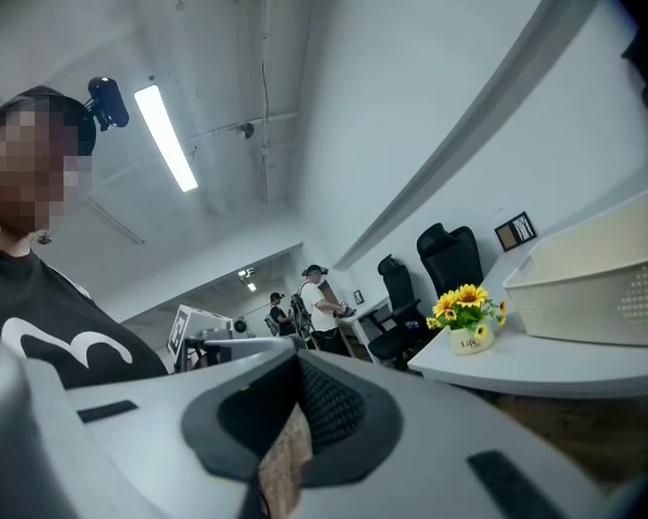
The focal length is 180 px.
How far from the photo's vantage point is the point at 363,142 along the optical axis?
130.6 centimetres

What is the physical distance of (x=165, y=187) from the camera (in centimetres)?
180.3

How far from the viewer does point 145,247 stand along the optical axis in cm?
225.2

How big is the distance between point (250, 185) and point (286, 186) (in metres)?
0.602

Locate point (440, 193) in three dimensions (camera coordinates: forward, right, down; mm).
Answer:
(1119, 805, -451)

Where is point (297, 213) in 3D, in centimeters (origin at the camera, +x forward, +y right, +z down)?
(312.7, -45.9, -80.7)

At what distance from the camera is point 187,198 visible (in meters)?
2.178

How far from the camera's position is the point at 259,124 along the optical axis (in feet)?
5.504

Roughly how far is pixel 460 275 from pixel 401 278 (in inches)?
22.57

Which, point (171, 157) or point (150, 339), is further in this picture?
point (150, 339)

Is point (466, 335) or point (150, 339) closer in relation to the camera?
point (466, 335)

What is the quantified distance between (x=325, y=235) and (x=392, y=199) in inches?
53.10

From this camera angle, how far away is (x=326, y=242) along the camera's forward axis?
8.645ft

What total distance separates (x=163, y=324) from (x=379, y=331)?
5.045 m

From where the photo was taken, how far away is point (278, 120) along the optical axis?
5.689 ft

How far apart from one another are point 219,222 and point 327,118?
90.80 inches

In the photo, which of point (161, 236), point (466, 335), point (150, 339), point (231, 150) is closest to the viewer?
point (466, 335)

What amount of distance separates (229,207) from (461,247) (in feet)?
10.503

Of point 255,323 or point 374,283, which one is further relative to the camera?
point 255,323

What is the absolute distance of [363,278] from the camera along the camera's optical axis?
2.416 meters

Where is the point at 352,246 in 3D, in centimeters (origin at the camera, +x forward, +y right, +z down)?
(211.4, 33.6, -15.4)

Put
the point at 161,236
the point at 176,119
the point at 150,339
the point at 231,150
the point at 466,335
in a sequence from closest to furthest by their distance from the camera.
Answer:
the point at 466,335, the point at 176,119, the point at 231,150, the point at 161,236, the point at 150,339

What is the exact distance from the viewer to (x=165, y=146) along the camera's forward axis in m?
1.073
